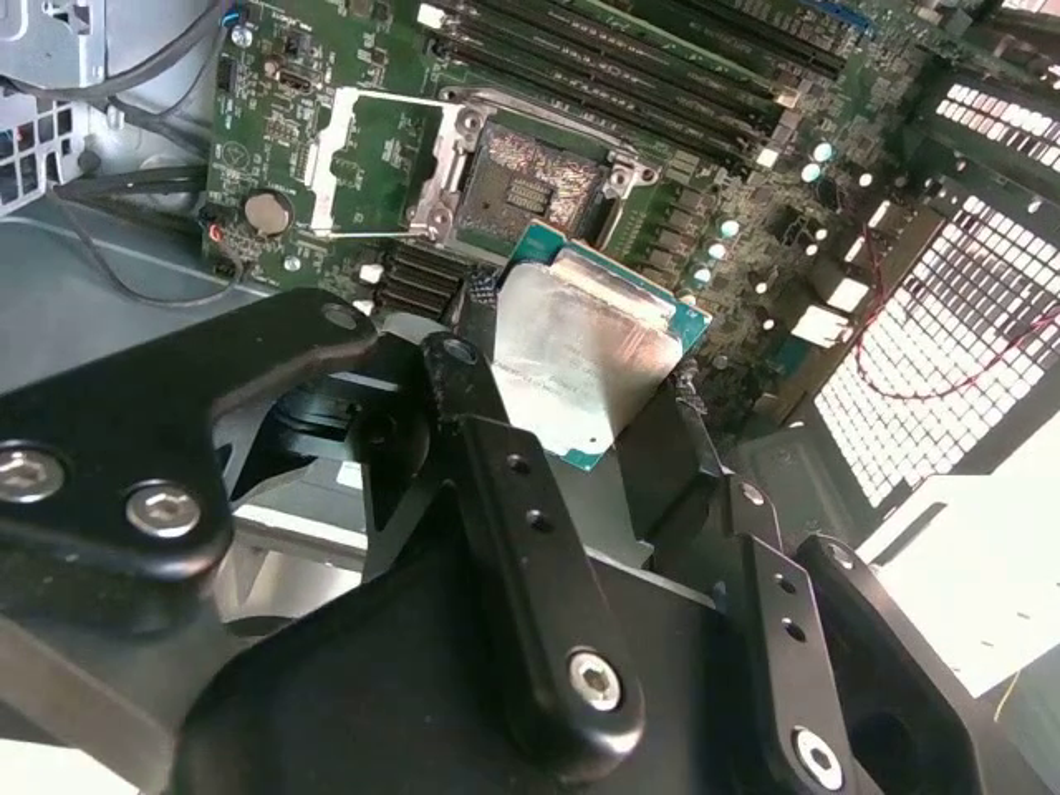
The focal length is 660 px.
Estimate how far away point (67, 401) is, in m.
0.068
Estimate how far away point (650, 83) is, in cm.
27.4
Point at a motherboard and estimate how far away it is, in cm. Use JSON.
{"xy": [713, 141], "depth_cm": 28.6}
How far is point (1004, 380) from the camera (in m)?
0.222
